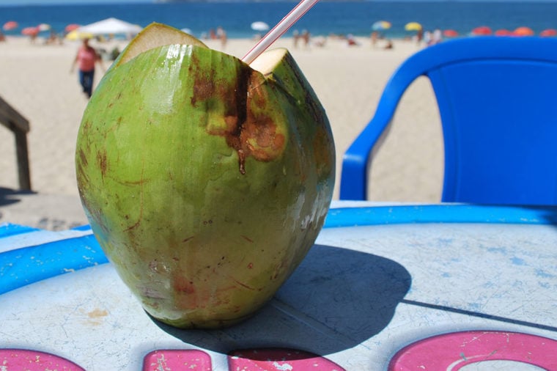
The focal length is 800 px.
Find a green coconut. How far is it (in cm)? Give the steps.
Position in the image: (204, 176)
Edges: (188, 36), (220, 327)
Span in pixels = √((220 - 188)² + (327 - 36)²) = 293 px
True span ≈ 20.0 cm
Distance from the camera = focal length × true span / span in pixels = 800 × 20.0 / 293 = 54.6 cm
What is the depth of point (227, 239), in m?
0.544
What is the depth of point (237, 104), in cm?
54.4
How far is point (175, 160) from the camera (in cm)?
53.4
